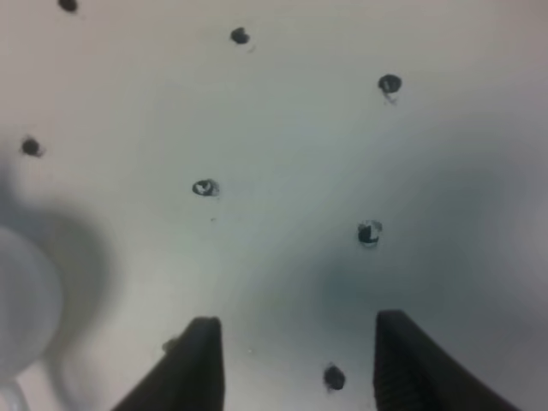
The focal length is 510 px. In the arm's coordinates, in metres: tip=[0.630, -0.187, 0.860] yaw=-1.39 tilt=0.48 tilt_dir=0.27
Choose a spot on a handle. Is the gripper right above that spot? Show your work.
Handle: pixel (18, 398)
Spot straight below the gripper: (294, 297)
Gap right in the image ≈ -0.124 m
Gap up in the image ≈ -0.045 m
Image right, in the arm's axes = (cos(yaw), sin(yaw)) = (cos(-1.39), sin(-1.39)) = (0.180, -0.984)
Image up, in the arm's axes = (-sin(yaw), cos(yaw)) = (0.984, 0.180)
Move = gap right * image right + gap up * image up = -0.124 * (0.180, -0.984) + (-0.045) * (0.984, 0.180) = (-0.067, 0.114) m
New position = tip + move = (0.630, -0.187) + (-0.067, 0.114) = (0.563, -0.073) m
Distance to move = sqrt((-0.067)^2 + 0.114^2) = 0.132 m
Lined up (within 0.02 m)? 0.132 >= 0.02, so no
